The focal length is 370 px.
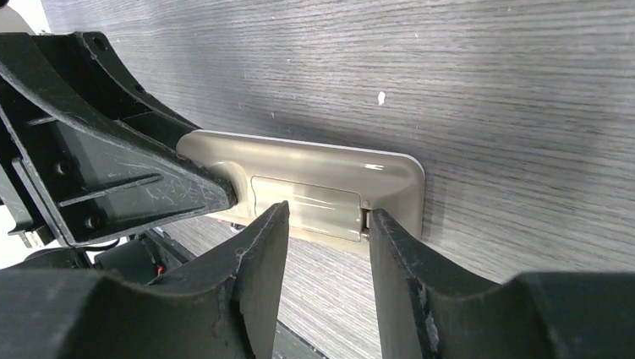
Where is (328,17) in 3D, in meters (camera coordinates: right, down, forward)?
(0.005, -0.073, 0.163)

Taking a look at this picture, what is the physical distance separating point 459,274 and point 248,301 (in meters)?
0.05

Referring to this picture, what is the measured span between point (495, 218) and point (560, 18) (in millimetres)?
71

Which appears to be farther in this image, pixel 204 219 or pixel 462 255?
pixel 204 219

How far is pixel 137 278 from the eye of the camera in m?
0.44

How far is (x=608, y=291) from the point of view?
0.107ft

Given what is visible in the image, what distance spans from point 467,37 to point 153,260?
443 millimetres

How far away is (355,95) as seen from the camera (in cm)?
16.6

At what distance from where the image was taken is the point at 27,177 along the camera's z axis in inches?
6.81

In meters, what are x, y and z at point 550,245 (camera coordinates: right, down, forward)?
(0.082, 0.023, 0.124)

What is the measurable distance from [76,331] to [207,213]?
0.523ft

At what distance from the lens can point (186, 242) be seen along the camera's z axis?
403mm

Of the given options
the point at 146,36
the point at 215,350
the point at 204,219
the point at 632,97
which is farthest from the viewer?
the point at 204,219

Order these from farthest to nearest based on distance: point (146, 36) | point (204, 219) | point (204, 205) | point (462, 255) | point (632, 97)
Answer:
point (204, 219)
point (146, 36)
point (204, 205)
point (462, 255)
point (632, 97)

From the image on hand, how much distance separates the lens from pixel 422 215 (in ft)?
0.51

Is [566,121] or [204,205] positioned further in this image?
[204,205]

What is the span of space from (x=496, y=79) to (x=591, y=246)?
0.206 feet

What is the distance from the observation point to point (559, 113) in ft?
0.36

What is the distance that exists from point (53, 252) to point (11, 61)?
0.32 m

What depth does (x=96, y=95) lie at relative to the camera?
0.21m

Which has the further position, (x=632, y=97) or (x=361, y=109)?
(x=361, y=109)

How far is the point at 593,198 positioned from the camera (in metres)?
0.11

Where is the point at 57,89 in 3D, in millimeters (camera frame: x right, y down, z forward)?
(-117, -41, 169)
